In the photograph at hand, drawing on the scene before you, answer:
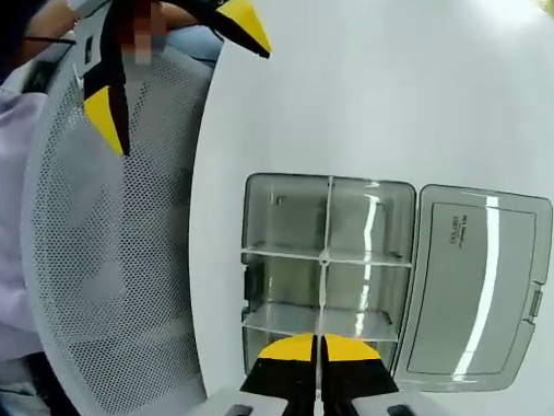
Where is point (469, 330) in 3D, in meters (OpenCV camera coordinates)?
(0.141, 0.089, 0.108)

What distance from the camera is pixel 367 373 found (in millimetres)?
60

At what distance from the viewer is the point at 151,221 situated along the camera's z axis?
0.715ft

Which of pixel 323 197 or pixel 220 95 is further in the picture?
pixel 220 95

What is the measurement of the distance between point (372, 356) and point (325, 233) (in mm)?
120

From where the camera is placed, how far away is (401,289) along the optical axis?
0.14 meters

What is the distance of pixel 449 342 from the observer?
0.12 m

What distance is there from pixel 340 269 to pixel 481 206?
0.414 feet

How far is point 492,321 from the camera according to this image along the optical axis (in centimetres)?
9.8

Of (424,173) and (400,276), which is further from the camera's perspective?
(424,173)

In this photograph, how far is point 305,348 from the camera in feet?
0.27

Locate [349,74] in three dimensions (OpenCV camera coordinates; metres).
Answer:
(0.065, -0.134, 0.193)

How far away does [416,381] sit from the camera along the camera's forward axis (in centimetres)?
12.1

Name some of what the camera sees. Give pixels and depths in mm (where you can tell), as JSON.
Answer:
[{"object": "clear plastic organiser box", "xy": [282, 282]}, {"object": "round white table", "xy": [402, 96], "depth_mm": 180}, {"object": "grey mesh chair", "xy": [107, 282]}, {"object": "thin clear divider", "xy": [323, 277]}]

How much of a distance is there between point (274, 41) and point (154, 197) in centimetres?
21.5

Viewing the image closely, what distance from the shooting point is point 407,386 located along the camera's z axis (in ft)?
0.40

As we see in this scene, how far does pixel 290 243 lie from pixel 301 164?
2.71 inches

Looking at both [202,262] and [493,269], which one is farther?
[202,262]
